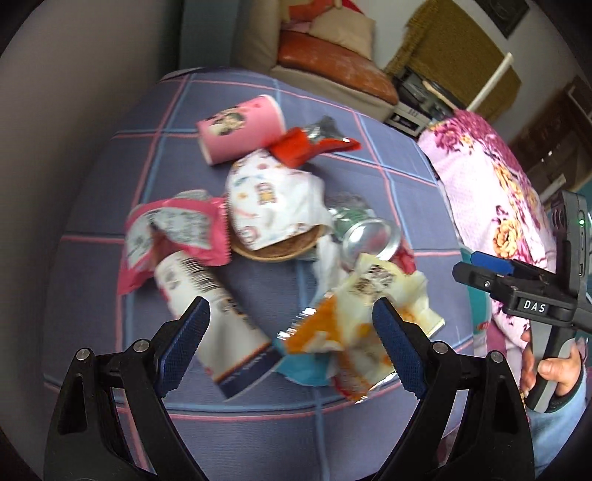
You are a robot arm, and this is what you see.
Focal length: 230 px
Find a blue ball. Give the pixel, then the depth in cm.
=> I don't see the blue ball anywhere in the frame.
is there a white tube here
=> Yes.
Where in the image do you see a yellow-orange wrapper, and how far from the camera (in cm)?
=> x=355, y=326, 12.3 centimeters
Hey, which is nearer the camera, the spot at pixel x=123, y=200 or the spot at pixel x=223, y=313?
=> The spot at pixel x=223, y=313.
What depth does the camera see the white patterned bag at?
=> 21.4 centimeters.
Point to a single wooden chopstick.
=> I can't tell, because I don't see any single wooden chopstick.
